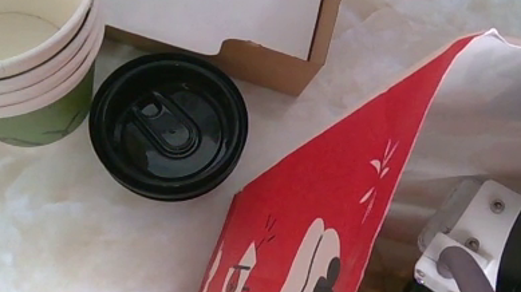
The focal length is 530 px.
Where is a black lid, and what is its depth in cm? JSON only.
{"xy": [169, 115], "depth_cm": 32.5}
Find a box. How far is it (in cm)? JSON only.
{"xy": [252, 62], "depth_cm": 33.3}
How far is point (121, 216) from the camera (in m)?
0.32
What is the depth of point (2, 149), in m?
0.31
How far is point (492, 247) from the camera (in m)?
0.20
